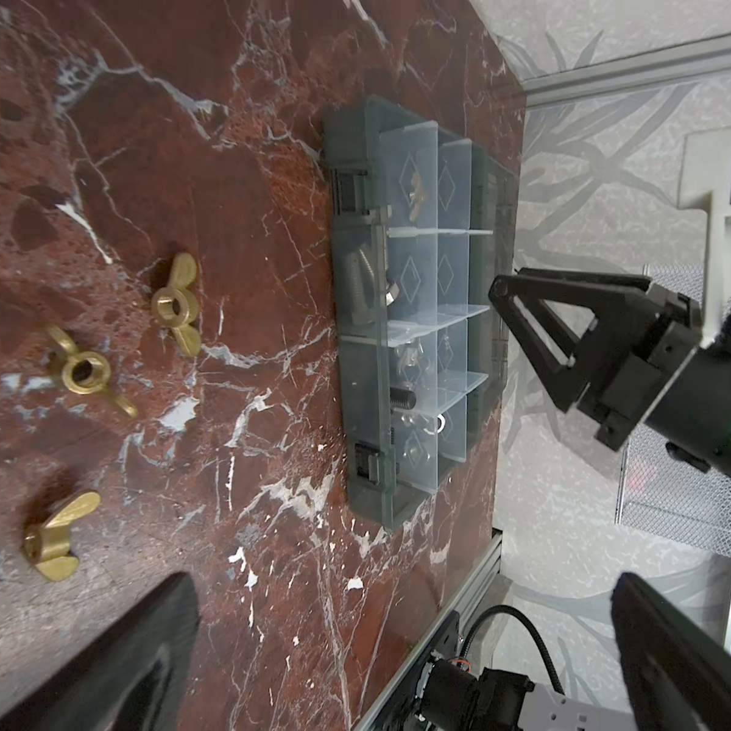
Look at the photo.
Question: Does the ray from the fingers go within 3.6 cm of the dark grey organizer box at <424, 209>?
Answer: no

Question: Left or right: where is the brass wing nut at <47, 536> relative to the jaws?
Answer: left

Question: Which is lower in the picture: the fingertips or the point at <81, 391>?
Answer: In the picture, the fingertips appear lower than the point at <81, 391>.

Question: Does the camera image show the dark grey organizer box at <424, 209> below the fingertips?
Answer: No.

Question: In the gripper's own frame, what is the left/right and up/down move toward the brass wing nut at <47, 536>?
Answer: Go 14.5 cm to the left and 4.4 cm down.

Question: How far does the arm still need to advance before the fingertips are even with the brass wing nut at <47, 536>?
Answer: 5.5 cm or so.

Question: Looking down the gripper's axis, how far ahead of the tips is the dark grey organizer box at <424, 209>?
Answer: 27.4 cm or so.

